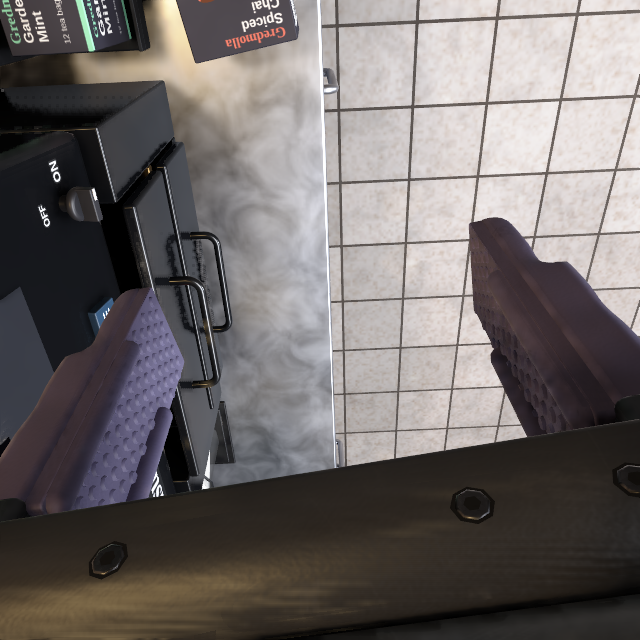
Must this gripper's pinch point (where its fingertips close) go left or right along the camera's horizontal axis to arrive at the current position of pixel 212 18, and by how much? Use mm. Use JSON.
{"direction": "left", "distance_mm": 85}

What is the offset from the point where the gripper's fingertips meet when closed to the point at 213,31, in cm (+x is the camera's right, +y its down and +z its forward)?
(-8.5, -22.6, 27.3)

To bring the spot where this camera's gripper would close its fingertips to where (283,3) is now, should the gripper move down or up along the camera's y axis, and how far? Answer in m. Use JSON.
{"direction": "up", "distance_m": 0.243}

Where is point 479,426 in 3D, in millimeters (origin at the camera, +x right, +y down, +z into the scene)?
(625, 418, 2072)

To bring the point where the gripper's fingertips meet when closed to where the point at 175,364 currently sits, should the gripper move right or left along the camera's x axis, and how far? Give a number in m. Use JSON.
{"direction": "left", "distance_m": 0.041}

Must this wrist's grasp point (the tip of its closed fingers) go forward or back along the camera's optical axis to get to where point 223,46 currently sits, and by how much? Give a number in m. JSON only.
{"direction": "forward", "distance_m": 0.279}

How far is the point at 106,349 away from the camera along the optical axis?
125 mm

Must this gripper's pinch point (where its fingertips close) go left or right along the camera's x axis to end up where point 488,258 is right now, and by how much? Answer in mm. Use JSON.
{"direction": "right", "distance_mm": 42}

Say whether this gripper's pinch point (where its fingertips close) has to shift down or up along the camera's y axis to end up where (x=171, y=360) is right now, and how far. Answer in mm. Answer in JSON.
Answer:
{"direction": "down", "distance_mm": 18}

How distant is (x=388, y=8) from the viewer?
1.30 m

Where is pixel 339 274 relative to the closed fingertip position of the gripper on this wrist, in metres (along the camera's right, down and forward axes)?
(0.064, -0.139, 1.542)

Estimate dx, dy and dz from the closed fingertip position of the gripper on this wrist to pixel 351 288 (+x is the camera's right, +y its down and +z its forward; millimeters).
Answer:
(104, -96, 1571)

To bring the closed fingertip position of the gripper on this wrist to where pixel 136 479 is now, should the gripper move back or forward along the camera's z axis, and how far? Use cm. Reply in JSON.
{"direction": "back", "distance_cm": 3.4}

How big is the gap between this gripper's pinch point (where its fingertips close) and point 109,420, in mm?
67

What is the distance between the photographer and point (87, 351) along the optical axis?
124 millimetres

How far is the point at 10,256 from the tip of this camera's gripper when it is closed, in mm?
240

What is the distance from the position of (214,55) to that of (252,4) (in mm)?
49

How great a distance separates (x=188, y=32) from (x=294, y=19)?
8.6 cm

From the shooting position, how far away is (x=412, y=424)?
2.06 meters

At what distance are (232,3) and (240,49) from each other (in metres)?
0.03
